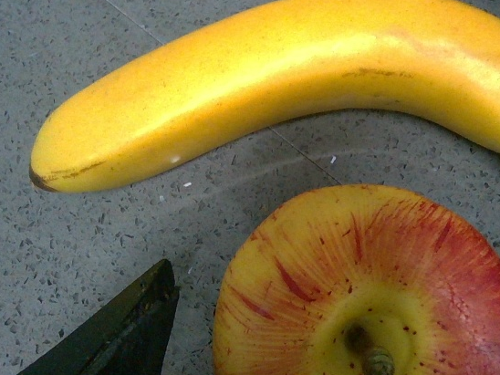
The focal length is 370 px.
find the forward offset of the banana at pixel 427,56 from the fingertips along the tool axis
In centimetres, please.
It's 4.0 centimetres.

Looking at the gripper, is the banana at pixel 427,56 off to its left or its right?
right

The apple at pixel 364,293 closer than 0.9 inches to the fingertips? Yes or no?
No

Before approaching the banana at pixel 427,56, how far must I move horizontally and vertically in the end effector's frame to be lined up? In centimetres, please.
Go 3.5 centimetres to the right and 4.8 centimetres up.

